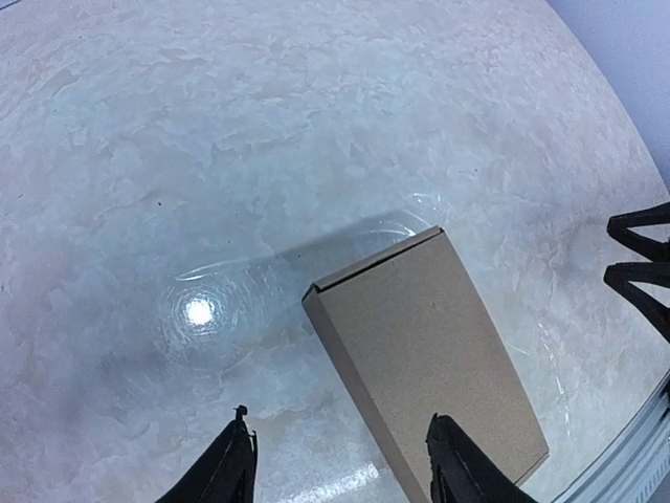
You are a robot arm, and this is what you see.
> Give me the range from the camera to the point at x=99, y=118.
[A] 0.247 m [B] 0.070 m [C] 0.132 m
A
> Tell me the distance from the viewpoint to the point at x=356, y=304.
[A] 0.708 m [B] 0.200 m [C] 1.330 m [D] 0.376 m
B
> Can you tell how far the point at x=68, y=24 is from the camera?
[A] 0.266 m [B] 0.062 m [C] 0.129 m
A
> i need the depth for the point at x=387, y=59
[A] 0.183 m [B] 0.617 m [C] 0.336 m
C
> Is the point at x=548, y=216 less than 0.5 m away from where the picture was taken?
[A] No [B] Yes
B
